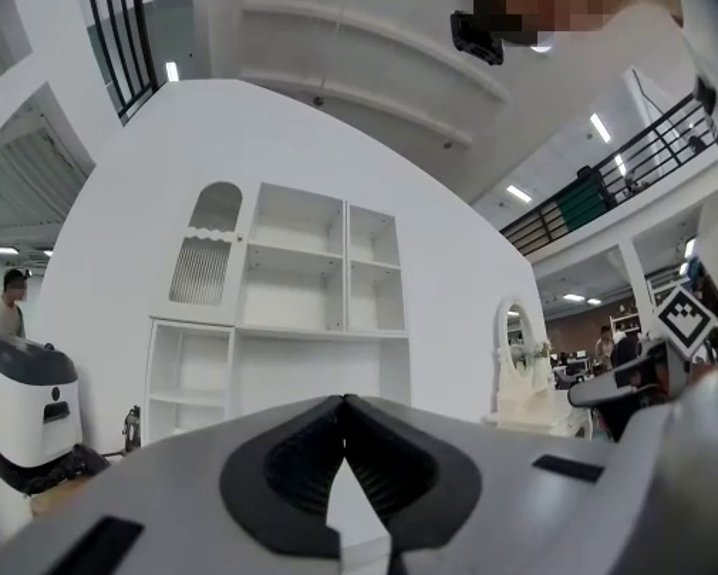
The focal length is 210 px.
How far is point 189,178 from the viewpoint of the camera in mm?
979

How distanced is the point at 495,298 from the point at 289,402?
1.640 m

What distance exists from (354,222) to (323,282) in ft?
1.233

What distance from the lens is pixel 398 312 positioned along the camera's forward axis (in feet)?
3.216

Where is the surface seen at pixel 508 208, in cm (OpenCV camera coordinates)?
(444.3, -232.9, 558.2)

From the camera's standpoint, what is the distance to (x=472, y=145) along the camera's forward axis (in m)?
4.398

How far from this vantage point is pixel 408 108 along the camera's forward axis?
378.8 cm

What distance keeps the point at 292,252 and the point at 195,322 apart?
1.464 ft

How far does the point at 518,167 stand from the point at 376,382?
5.368 metres

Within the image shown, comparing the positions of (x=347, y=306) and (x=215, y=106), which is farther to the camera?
(x=215, y=106)

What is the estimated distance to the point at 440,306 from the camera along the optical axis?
4.314 ft

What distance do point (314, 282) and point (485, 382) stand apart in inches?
51.21

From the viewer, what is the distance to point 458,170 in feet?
15.554

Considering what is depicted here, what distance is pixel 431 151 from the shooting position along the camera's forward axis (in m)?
4.418

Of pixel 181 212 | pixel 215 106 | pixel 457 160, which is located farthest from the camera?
pixel 457 160

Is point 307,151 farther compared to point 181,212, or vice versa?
point 307,151

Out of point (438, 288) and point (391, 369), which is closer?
point (391, 369)

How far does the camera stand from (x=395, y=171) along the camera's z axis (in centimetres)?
162.5

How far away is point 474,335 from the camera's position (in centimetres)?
136.8

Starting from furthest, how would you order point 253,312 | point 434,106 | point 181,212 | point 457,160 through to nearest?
point 457,160, point 434,106, point 253,312, point 181,212

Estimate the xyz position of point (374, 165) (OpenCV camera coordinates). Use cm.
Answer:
(13.5, -94.9, 155.7)

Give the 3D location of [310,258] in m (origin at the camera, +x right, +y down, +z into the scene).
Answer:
(-0.202, -0.124, 0.882)

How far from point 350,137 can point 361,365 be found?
1741 millimetres
